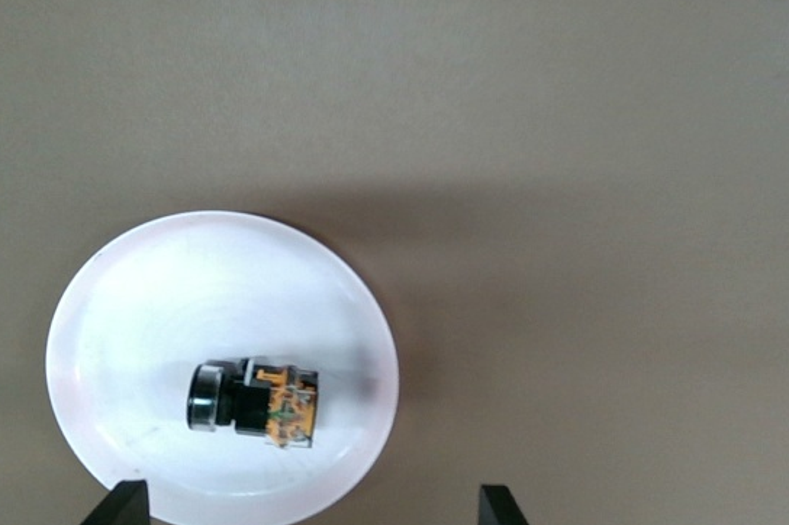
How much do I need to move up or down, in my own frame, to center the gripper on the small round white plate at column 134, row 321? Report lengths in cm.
2.8 up

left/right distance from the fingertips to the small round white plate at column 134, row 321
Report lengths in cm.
10.9 to the left

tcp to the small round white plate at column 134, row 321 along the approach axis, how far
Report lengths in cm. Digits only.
14.6

